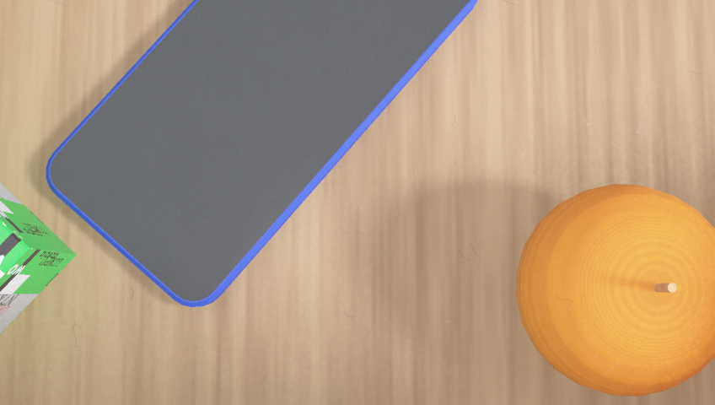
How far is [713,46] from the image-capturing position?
0.300 m

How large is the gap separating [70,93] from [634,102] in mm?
201

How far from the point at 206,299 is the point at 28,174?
79mm

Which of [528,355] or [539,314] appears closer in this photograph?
[539,314]

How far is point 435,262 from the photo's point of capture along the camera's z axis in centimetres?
29.0

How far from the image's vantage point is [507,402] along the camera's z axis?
0.285 meters

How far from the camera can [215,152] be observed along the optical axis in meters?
0.285

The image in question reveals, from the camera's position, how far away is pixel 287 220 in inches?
11.45

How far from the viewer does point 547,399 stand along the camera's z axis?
0.935 feet

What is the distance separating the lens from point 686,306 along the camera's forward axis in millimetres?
230

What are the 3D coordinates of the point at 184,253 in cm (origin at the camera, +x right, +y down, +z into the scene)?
(-5.9, 1.7, 28.1)

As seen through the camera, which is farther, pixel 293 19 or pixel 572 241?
pixel 293 19

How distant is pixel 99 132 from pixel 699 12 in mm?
218

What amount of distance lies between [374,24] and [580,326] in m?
0.126

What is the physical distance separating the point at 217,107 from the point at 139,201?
4.2cm

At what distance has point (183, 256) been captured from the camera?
0.921ft

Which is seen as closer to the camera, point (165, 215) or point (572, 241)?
point (572, 241)

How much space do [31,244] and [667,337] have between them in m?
0.187

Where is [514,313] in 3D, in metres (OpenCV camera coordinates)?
(0.055, 0.039, 0.288)

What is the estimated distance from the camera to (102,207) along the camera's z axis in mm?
282

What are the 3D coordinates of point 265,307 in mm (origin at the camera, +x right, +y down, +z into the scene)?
(-32, 36, 287)
